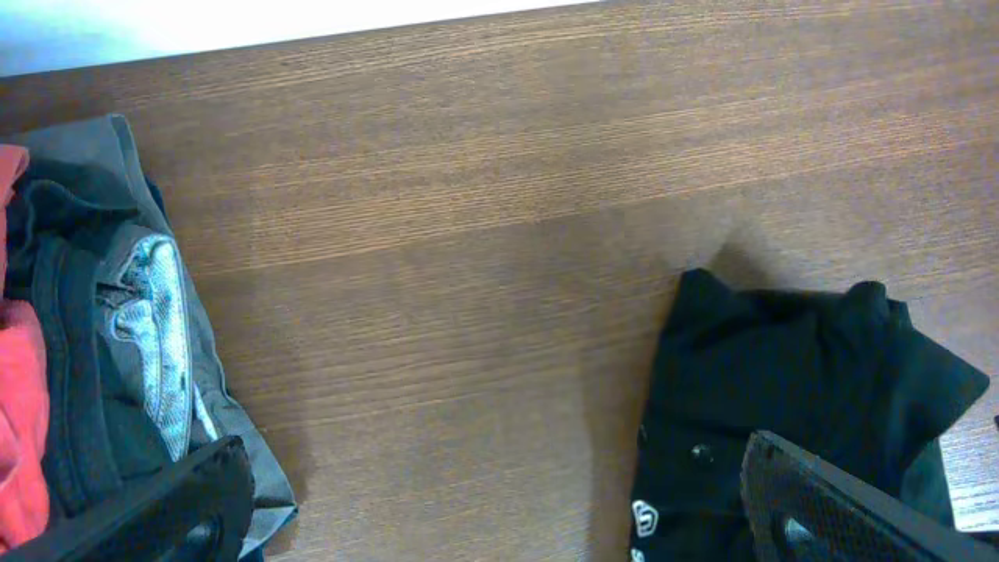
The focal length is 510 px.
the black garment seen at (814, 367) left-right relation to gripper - Right
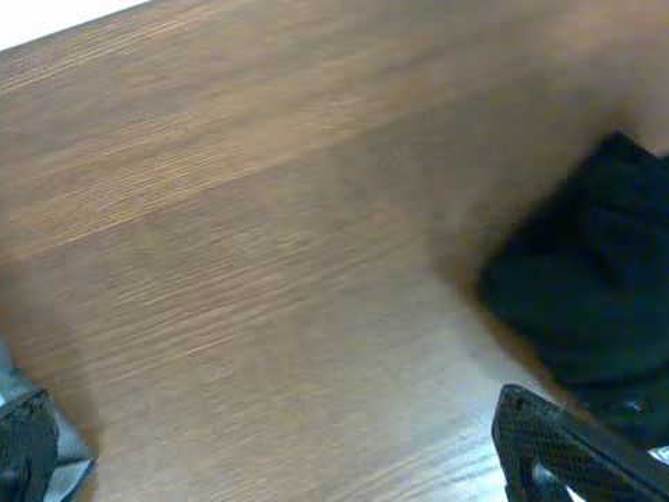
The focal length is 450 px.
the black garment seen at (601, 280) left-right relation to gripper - Right
